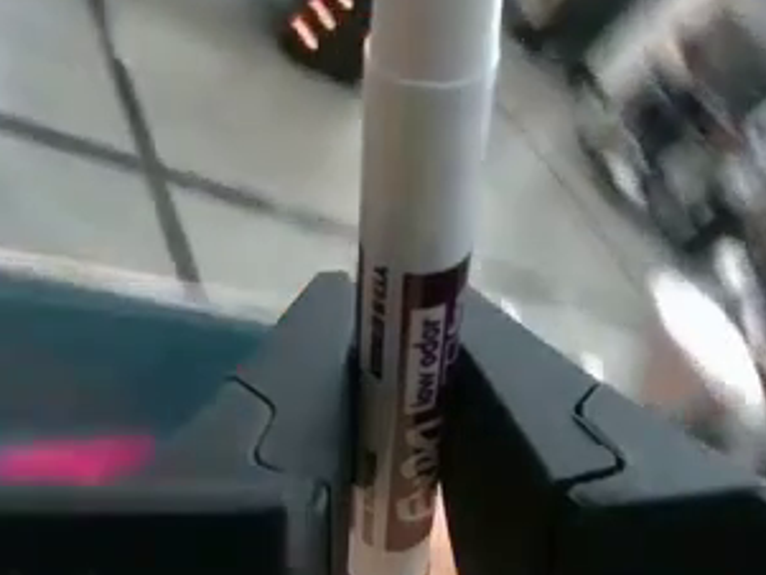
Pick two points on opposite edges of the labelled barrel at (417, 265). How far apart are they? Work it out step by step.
Actual size ≈ 1.0 cm
Edges: (360, 260), (466, 270)
Apparent size = √((466 - 360)² + (270 - 260)²) = 106 px
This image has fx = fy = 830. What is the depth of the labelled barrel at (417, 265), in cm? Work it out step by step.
Distance from the camera = focal length · actual size / apparent size = 830 · 1.0 / 106 = 7.8 cm
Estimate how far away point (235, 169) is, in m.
2.69
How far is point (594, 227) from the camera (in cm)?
480.8
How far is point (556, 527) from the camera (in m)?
0.06
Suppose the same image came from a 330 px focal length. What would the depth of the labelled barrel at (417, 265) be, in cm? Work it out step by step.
Distance from the camera = focal length · actual size / apparent size = 330 · 1.0 / 106 = 3.1 cm
